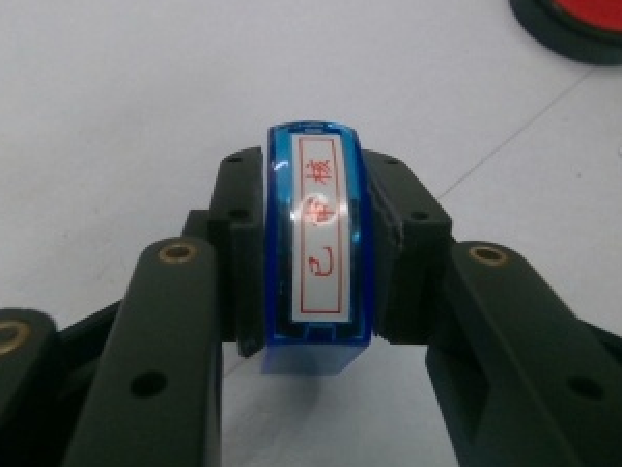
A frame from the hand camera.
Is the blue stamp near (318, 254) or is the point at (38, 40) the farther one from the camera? The point at (38, 40)
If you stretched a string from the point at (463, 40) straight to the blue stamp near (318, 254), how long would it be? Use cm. Around 14.8 cm
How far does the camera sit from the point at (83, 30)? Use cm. Around 17.2 cm
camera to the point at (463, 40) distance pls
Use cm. Around 19.4 cm
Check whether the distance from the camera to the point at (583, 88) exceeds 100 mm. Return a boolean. True
